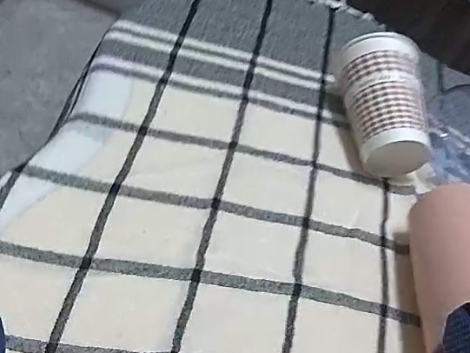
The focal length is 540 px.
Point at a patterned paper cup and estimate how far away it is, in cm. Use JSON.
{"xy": [381, 112], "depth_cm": 37.4}
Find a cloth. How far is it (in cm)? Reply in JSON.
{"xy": [188, 348], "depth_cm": 26.7}
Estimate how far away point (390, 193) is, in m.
0.389
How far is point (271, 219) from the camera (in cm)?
34.0
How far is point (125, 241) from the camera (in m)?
0.298
